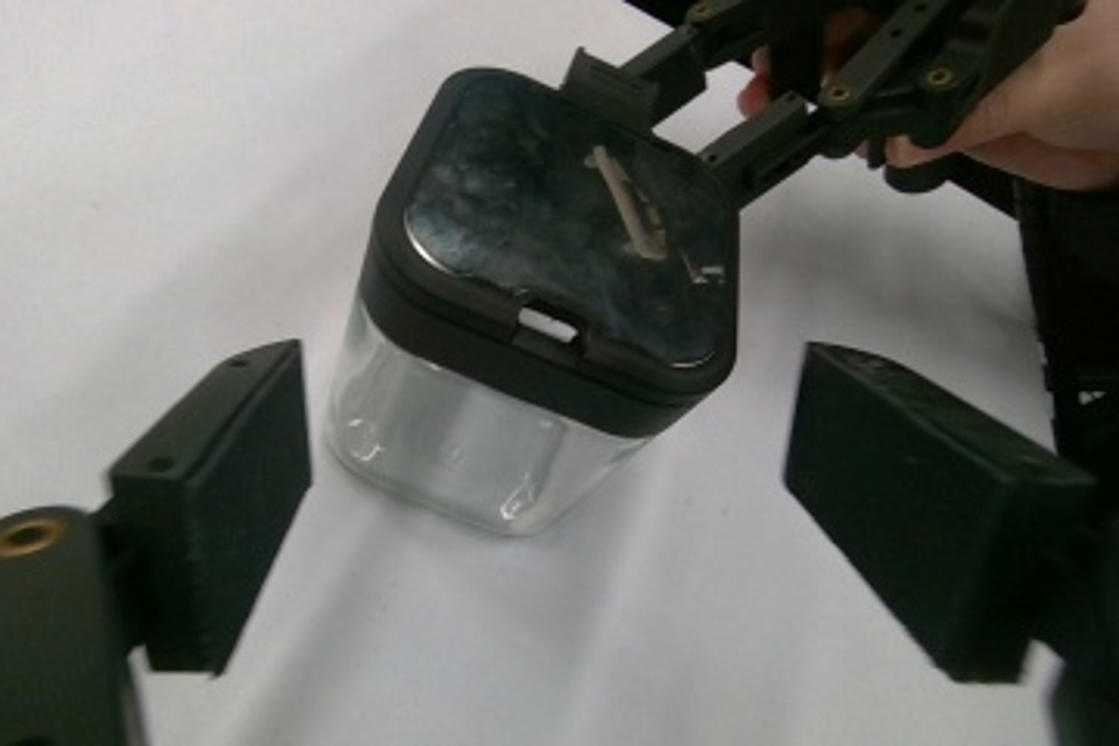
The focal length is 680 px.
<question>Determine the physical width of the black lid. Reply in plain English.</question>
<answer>Roughly 2.8 in.</answer>
